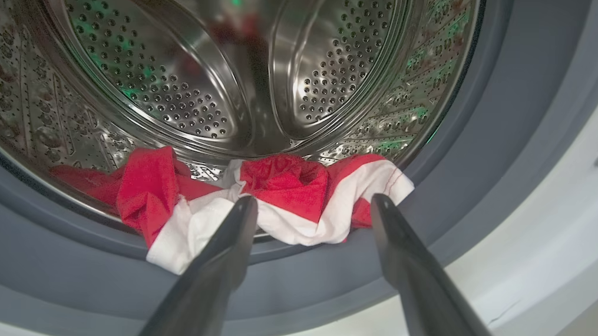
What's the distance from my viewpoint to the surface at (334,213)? The depth is 180 millimeters.
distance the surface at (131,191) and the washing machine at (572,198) They're about 257 millimeters apart.
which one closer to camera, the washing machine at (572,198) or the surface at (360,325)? It looks like the washing machine at (572,198) is nearer.
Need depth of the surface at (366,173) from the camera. Depth: 178 millimeters.
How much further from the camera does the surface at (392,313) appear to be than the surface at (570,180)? 53 millimeters, approximately.
